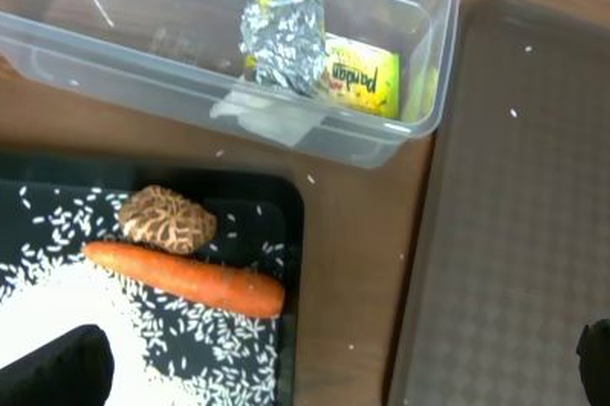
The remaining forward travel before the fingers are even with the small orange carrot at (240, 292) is 184 mm.
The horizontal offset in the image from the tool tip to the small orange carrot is 69 mm left.
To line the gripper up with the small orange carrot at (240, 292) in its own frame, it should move 69 mm left and 139 mm down.
